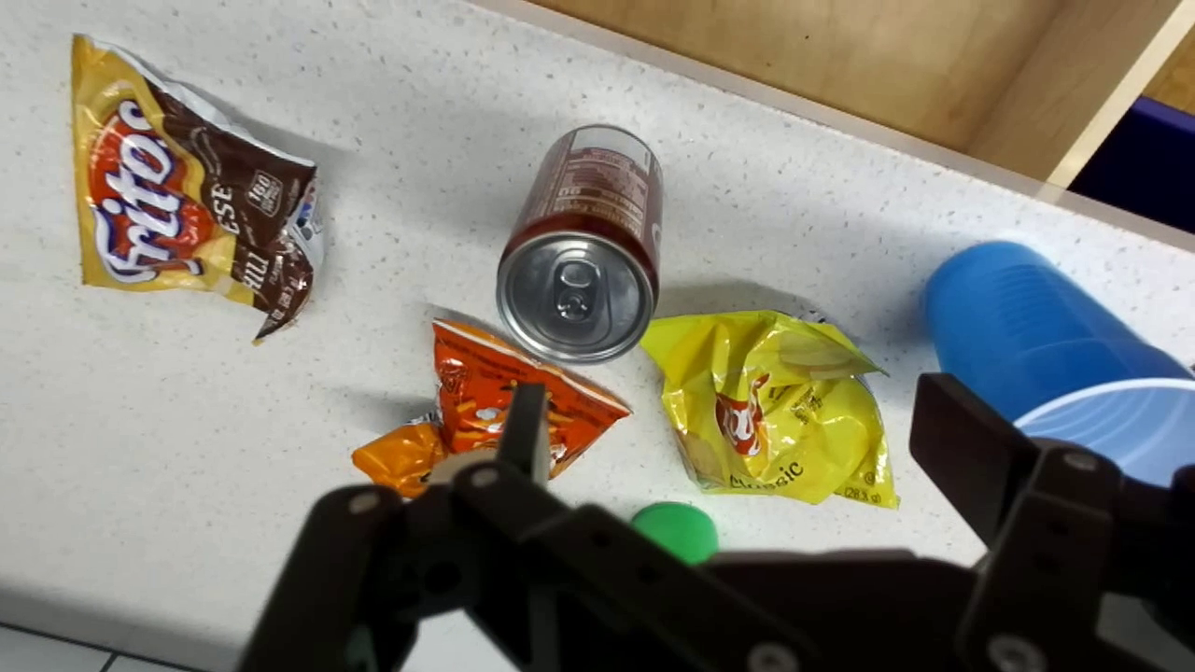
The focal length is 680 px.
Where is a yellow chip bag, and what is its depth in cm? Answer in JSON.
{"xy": [775, 412], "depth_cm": 34.5}
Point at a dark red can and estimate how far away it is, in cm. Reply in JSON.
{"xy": [597, 205], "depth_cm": 23.0}
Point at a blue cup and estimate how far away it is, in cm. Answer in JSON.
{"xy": [1036, 328], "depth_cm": 25.8}
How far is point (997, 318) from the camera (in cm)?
27.5
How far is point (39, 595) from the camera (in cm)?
57.1
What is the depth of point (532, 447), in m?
0.127
